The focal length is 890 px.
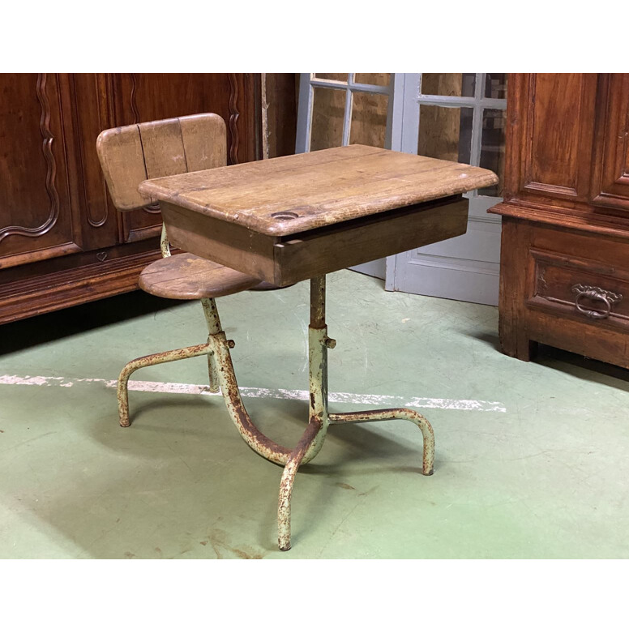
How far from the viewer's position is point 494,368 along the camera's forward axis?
3.29m

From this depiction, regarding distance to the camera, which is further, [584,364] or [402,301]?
[402,301]

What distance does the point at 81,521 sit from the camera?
2407 millimetres

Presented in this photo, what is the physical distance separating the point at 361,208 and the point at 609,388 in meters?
1.48

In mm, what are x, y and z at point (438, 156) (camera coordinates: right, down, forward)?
(540, -688, 3887)

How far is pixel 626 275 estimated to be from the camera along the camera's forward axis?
9.78 feet

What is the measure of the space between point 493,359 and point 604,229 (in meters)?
0.67

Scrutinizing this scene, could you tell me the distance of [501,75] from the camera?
3.66m

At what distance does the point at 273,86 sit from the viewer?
4.38m

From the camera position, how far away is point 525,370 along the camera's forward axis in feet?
10.8

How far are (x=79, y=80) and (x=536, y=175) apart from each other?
170 centimetres

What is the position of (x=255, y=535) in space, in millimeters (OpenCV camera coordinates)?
(-155, 582, 2345)

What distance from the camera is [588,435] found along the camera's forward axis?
2.82m

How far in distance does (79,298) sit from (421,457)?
1.53 metres

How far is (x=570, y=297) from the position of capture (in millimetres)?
3170

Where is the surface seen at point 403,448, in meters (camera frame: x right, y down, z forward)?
(0.28, 0.42, 2.76)

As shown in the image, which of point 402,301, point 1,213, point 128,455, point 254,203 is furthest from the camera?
point 402,301

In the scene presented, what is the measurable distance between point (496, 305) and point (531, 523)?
1644 mm

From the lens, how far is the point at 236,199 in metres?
2.17

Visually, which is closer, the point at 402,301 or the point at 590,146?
the point at 590,146

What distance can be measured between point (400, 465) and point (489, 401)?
1.73ft

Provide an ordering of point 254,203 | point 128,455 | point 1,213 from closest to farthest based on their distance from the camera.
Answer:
1. point 254,203
2. point 128,455
3. point 1,213

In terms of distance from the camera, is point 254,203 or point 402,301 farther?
point 402,301
